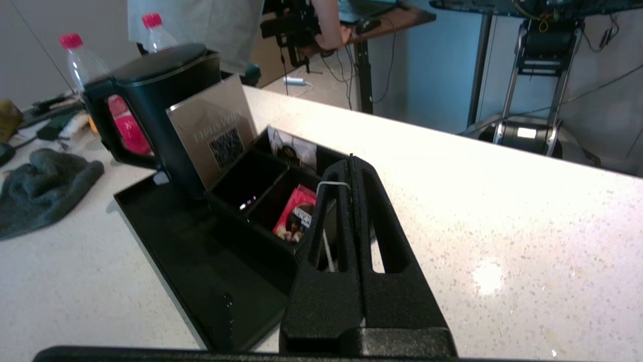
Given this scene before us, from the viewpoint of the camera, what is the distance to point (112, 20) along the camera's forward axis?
1.844m

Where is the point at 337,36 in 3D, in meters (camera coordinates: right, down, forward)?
(0.048, -0.468, 1.049)

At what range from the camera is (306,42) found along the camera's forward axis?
3.803ft

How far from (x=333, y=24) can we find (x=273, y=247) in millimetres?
887

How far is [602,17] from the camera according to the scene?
3.243 ft

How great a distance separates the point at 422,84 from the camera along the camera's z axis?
1577 mm

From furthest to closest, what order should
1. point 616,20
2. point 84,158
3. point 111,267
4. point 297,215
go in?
point 616,20 → point 84,158 → point 111,267 → point 297,215

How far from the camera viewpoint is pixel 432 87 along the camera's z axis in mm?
1556

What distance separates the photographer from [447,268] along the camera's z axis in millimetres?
344

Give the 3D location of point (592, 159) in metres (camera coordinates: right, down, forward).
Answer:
(0.984, -0.078, 1.168)

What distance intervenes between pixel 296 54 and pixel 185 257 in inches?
39.58

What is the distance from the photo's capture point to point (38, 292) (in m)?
0.406

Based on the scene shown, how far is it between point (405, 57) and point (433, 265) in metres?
1.404

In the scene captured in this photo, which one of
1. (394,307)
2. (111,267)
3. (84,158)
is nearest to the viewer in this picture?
(394,307)

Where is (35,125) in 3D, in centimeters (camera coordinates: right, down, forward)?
(-73.5, -14.2, 82.1)

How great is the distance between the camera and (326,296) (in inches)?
2.91

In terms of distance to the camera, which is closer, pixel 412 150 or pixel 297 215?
pixel 297 215

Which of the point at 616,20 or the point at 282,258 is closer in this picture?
the point at 282,258

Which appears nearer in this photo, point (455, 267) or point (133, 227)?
point (455, 267)

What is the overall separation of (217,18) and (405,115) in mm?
1088

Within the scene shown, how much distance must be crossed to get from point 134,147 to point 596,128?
5.063 feet

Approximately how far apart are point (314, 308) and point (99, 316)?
0.406m

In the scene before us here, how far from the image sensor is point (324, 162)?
0.389m
